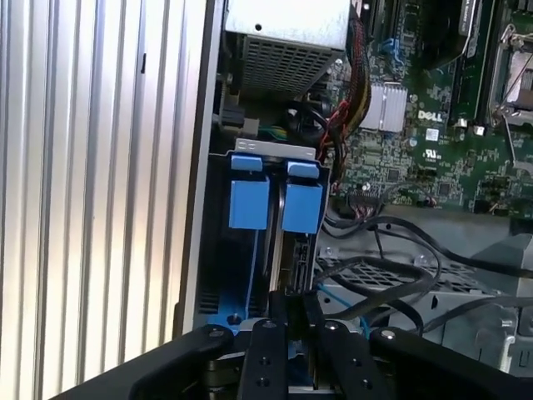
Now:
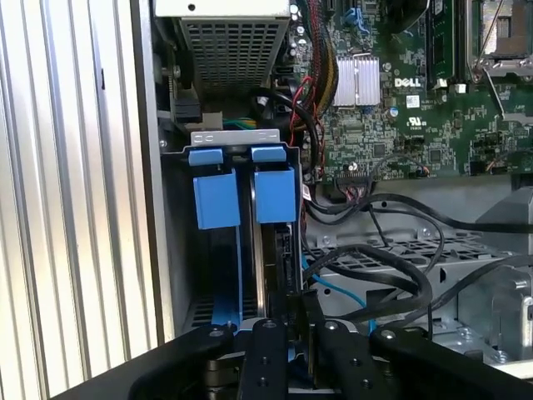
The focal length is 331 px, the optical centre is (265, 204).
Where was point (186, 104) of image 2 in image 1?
[232, 110]
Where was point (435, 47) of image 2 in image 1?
[462, 87]
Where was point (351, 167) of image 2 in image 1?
[364, 187]
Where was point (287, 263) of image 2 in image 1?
[301, 271]
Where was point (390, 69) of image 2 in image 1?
[416, 101]
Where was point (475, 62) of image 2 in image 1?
[496, 108]
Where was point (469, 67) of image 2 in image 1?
[489, 112]
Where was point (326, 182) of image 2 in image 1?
[339, 197]
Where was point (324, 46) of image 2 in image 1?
[362, 73]
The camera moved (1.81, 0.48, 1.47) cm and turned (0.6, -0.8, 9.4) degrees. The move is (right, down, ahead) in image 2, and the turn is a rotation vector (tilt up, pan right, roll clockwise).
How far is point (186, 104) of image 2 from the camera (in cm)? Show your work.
Same point in image 1: (232, 110)
Lens distortion: small
Without the rotation = (232, 110) rotated by (-0.6, 0.8, -9.4) degrees = (222, 120)
Shift in x = 222 - 186 = 36 px
Pixels from centre = 222 - 265 = -43 px
Depth = (focal length * move right - pixels from centre * move ahead) / shift = (331 * 1.81 - (-43) * 1.47) / 36 = (599.11 - (-63.21)) / 36 = 662.32 / 36 = 18.4 cm
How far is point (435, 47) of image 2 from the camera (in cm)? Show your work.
Same point in image 1: (462, 87)
Lens distortion: small
Without the rotation = (462, 87) rotated by (-0.6, 0.8, -9.4) degrees = (446, 59)
Shift in y = 59 - 47 = 12 px
Pixels from centre = 59 - 204 = -145 px
Depth = (focal length * move down - pixels from centre * move ahead) / shift = (331 * 0.48 - (-145) * 1.47) / 12 = (158.88 - (-213.15)) / 12 = 372.03 / 12 = 31.0 cm
